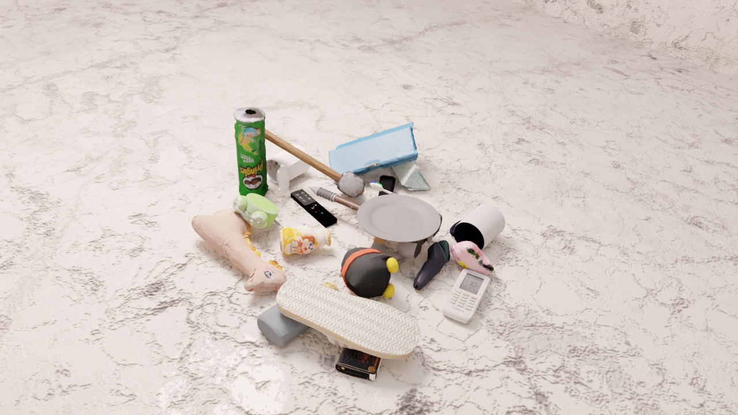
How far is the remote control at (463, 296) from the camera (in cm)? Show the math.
Opposite edges: (477, 272), (453, 320)
True span across the view ≈ 10.7 cm
Span in the image = √((477 − 453)² + (320 − 272)²) = 54 px
Focal length ≈ 530 px
Depth = focal length × true span / span in the image = 530 × 10.7 / 54 = 105.0 cm
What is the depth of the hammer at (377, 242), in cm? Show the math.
Opposite edges: (381, 175), (381, 251)
True span across the view ≈ 18.0 cm
Span in the image = 251 − 175 = 76 px
Depth = focal length × true span / span in the image = 530 × 18.0 / 76 = 125.5 cm
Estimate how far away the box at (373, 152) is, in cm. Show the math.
Opposite edges: (329, 165), (414, 141)
True span across the view ≈ 23.1 cm
Span in the image = √((414 − 329)² + (165 − 141)²) = 88 px
Depth = focal length × true span / span in the image = 530 × 23.1 / 88 = 139.1 cm
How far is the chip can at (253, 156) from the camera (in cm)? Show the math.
Opposite edges: (248, 107), (252, 193)
True span across the view ≈ 20.1 cm
Span in the image = √((252 − 248)² + (193 − 107)²) = 86 px
Depth = focal length × true span / span in the image = 530 × 20.1 / 86 = 123.9 cm
